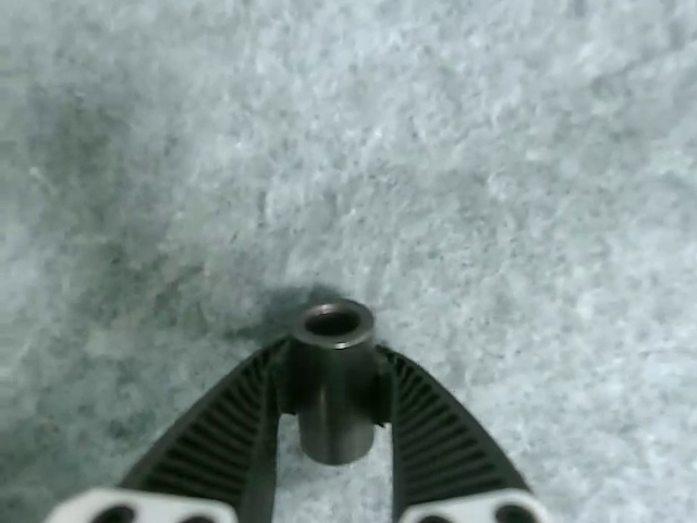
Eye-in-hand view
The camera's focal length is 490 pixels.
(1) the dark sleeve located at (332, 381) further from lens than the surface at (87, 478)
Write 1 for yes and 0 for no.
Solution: 0
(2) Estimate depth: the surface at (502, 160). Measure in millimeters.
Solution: It's roughly 127 mm from the lens.
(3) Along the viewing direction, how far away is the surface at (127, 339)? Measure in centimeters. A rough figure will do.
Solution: Depth: 14 cm.
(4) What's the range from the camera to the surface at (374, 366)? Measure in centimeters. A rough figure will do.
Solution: Roughly 11 cm from the viewpoint.
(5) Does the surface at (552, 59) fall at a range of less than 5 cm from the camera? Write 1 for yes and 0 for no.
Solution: 0
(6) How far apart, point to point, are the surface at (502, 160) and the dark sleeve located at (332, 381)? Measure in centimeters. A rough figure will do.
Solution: Best guess: 7 cm.
